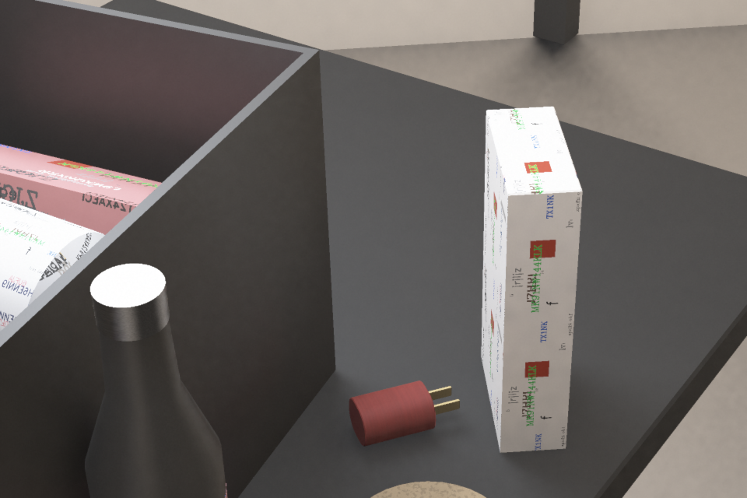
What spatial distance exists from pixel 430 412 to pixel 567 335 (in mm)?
100

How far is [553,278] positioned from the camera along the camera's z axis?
0.78 meters

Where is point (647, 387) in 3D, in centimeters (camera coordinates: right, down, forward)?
(16.6, 8.4, 88.8)

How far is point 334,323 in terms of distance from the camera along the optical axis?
94.8 cm

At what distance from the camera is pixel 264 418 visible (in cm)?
82.6

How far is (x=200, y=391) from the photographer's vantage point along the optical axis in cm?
74.7

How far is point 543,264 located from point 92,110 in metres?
0.29

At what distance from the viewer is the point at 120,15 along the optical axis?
2.710 feet

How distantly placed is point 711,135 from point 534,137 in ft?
7.39

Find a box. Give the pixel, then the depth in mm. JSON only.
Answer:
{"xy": [529, 276], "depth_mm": 773}

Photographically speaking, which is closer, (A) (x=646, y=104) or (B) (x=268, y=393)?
(B) (x=268, y=393)

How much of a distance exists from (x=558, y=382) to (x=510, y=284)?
75mm

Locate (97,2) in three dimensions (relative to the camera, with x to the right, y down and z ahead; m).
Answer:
(-0.601, -0.537, 3.199)

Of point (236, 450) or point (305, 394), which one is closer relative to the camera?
point (236, 450)

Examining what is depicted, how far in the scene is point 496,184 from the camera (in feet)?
2.58

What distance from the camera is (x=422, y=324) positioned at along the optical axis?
3.101ft

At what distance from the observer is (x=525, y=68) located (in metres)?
3.21

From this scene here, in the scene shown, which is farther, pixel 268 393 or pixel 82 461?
pixel 268 393
